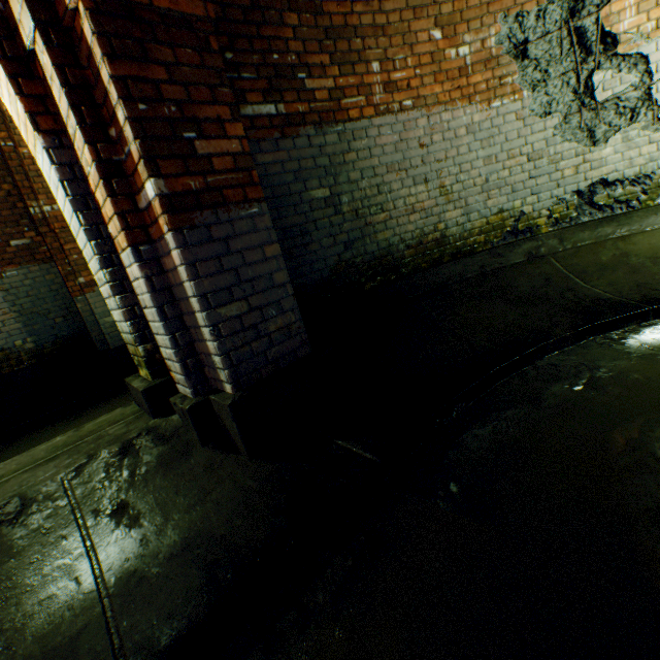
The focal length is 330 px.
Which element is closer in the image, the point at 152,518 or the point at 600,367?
the point at 152,518

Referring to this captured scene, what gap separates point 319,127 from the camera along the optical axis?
312 cm

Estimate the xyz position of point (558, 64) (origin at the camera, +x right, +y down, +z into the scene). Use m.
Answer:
(2.41, -2.80, 3.48)

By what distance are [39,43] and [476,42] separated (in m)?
3.79

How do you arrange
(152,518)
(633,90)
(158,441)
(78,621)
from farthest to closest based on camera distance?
(633,90) > (158,441) > (152,518) > (78,621)

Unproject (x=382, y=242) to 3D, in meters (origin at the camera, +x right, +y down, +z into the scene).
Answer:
(0.57, -0.95, 3.60)

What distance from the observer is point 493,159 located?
3.76m

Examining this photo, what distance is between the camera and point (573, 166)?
3.74 m

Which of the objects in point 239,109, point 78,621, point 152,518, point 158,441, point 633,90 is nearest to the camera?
point 78,621

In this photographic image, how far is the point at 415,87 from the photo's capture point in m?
3.43

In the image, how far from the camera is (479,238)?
13.1ft

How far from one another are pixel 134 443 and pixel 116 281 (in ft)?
3.54

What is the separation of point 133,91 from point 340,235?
2.03 meters

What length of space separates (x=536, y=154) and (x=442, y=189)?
1.14 meters

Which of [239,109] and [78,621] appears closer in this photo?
[78,621]

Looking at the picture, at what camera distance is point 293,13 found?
280 cm

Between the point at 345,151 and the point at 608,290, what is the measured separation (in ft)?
9.40

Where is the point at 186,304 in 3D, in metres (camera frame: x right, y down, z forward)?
(-0.90, -0.16, 2.07)

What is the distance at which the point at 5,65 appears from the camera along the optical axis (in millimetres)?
1835

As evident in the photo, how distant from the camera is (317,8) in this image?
9.50ft

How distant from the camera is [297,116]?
2.99 m

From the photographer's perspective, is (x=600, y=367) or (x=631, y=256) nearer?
(x=600, y=367)

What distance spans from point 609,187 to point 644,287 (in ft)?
4.79
